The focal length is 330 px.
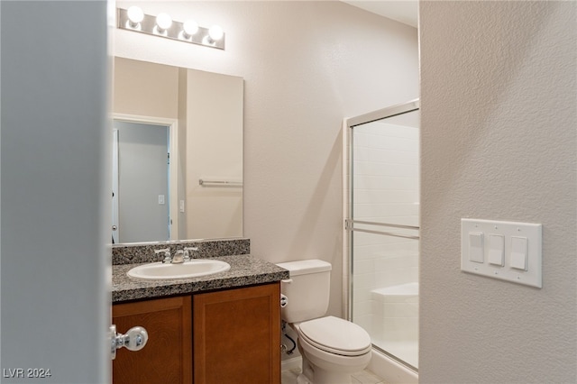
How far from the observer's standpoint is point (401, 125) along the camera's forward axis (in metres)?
2.41

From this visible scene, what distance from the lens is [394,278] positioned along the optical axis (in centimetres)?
248

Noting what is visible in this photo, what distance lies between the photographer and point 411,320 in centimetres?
230

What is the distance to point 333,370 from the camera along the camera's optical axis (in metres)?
1.77

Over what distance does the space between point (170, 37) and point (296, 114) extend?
3.05ft

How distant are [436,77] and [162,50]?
5.37 ft

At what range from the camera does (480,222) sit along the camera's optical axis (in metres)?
0.76

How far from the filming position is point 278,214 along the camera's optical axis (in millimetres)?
2283

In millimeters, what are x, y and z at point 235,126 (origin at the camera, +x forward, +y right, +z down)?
(2107, -339, -421)

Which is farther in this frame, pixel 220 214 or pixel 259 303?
pixel 220 214

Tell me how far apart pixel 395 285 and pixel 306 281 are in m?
0.78

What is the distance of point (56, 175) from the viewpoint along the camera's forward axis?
203 millimetres

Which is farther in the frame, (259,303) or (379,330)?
(379,330)

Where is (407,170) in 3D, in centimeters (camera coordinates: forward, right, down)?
(244, 88, -16)

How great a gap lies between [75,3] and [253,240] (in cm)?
204

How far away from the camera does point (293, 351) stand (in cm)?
231

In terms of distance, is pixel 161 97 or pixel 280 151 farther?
pixel 280 151

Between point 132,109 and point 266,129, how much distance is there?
831 mm

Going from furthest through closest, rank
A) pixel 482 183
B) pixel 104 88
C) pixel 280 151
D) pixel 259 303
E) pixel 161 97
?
pixel 280 151 > pixel 161 97 > pixel 259 303 > pixel 482 183 > pixel 104 88

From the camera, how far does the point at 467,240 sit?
30.9 inches

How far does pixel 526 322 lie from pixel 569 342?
74 millimetres

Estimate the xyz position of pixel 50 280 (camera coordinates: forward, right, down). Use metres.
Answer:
(0.20, -0.15, 0.05)

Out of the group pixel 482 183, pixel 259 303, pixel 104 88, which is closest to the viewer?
pixel 104 88
